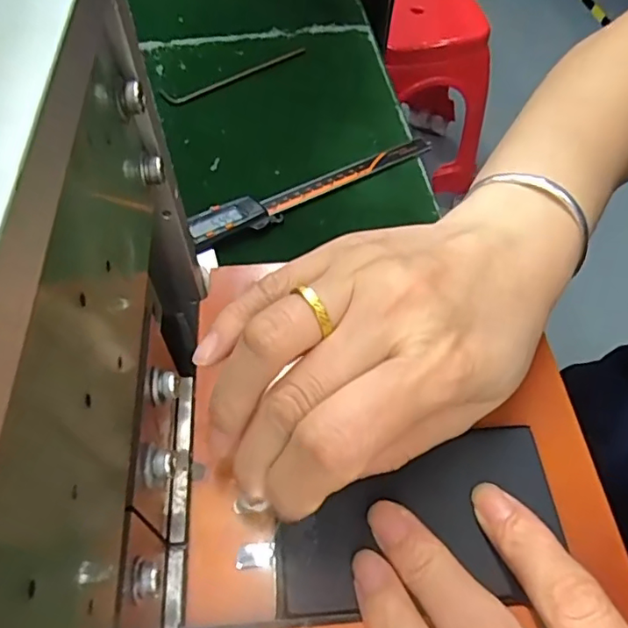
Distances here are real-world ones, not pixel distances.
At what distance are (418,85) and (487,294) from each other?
113.2 cm

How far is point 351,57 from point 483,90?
2.576 ft

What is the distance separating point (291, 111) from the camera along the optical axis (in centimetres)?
48.9

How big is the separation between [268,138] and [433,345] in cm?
36.4

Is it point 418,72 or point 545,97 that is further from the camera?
point 418,72

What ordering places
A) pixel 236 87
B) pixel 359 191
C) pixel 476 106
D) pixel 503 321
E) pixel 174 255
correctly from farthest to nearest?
1. pixel 476 106
2. pixel 236 87
3. pixel 359 191
4. pixel 174 255
5. pixel 503 321

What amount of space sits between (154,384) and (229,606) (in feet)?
0.229

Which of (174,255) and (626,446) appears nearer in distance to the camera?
(174,255)

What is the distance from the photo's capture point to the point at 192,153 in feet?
1.492

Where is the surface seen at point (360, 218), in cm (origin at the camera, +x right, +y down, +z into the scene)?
(3.5, -7.2, 41.6)

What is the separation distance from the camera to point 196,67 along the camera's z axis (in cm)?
52.2

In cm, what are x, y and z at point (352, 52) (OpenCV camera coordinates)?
(3.8, -25.8, 53.9)

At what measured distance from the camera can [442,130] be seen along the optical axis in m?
1.588

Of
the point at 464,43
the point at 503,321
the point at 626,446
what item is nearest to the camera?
the point at 503,321

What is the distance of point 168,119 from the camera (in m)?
0.483

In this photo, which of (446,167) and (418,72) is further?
(446,167)

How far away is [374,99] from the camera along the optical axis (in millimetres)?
501

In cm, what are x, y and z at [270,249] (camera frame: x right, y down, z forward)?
(-3.1, -4.6, 39.4)

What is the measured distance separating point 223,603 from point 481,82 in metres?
1.240

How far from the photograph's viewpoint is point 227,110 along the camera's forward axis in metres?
0.481

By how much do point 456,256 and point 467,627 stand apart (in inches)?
4.14

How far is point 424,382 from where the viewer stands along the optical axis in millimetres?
149

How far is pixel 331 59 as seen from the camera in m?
0.530
